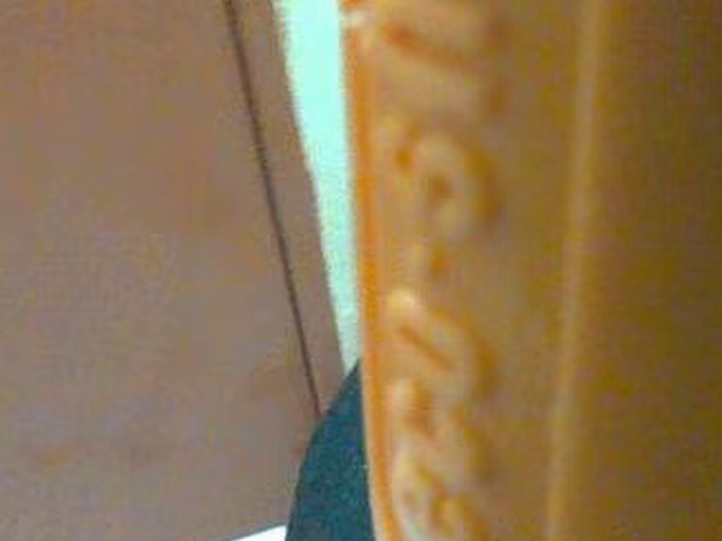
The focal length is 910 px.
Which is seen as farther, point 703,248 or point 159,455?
point 159,455

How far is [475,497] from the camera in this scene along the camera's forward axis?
0.067 meters

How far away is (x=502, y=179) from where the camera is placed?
0.181ft

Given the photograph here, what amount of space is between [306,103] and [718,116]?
0.810 m

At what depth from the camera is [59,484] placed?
38.55 inches

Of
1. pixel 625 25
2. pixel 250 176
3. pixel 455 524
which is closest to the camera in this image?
pixel 625 25

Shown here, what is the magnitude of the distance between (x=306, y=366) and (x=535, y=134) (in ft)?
3.093

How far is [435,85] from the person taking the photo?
56 mm

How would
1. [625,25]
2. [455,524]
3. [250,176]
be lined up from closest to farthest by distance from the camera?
1. [625,25]
2. [455,524]
3. [250,176]

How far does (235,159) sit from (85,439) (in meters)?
0.333

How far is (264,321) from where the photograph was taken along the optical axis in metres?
0.944

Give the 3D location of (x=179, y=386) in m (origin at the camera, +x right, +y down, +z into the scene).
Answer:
(-0.180, 0.116, 0.956)

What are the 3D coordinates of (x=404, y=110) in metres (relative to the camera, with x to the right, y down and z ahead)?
(0.003, -0.011, 0.059)

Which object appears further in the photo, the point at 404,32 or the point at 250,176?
the point at 250,176

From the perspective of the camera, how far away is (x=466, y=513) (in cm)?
6.8

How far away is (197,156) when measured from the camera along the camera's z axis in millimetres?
839

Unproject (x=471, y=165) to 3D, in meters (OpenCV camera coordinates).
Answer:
(0.007, -0.007, 0.056)

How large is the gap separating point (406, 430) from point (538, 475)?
0.012 metres

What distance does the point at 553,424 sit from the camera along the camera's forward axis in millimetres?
60

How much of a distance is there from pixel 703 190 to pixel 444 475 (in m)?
0.031

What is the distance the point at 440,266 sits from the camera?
61 millimetres

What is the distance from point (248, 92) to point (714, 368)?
79.5 centimetres

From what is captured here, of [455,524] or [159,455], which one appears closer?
[455,524]
